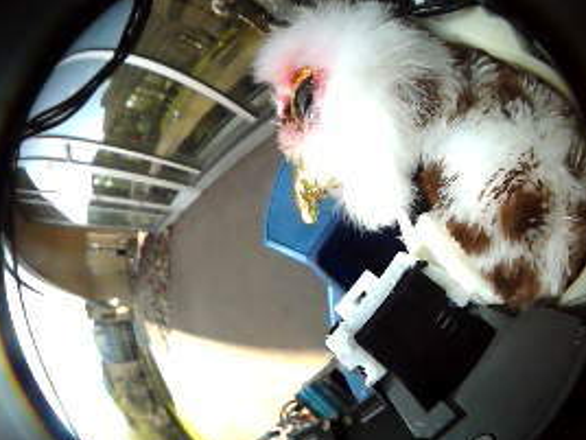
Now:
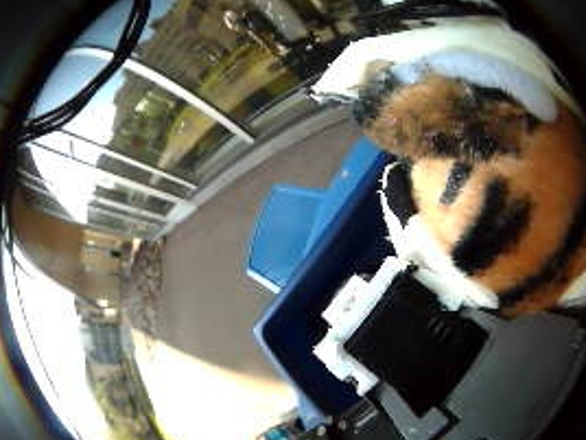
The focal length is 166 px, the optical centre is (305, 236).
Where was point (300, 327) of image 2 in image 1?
[344, 260]
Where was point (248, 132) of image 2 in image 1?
[249, 111]
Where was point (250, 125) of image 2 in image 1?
[250, 104]
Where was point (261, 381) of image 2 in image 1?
[282, 355]
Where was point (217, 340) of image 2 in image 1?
[234, 319]
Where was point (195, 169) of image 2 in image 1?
[197, 153]
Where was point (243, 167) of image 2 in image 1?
[246, 147]
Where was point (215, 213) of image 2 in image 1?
[221, 196]
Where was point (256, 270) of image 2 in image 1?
[275, 240]
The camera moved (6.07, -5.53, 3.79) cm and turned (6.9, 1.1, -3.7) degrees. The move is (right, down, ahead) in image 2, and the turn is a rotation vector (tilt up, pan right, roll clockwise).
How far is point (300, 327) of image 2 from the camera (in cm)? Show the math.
In image 1: (344, 260)
Lens distortion: too large to triangulate
Depth ≈ 21.5 cm
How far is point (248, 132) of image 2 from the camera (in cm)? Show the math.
In image 1: (249, 111)
Lens distortion: too large to triangulate
Depth ≈ 129.8 cm
